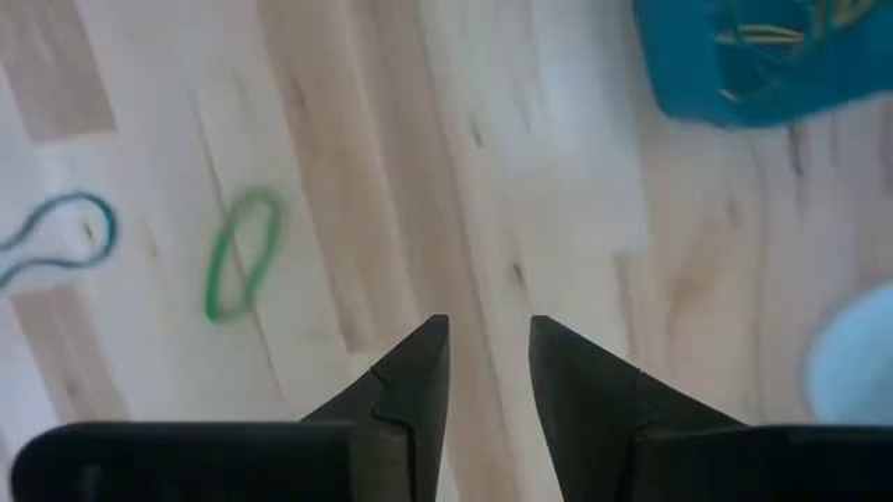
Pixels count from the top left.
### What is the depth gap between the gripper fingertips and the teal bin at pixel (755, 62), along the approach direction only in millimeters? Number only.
147

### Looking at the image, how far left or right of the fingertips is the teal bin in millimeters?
right: 143

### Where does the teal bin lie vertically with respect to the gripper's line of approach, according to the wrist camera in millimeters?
up: 67

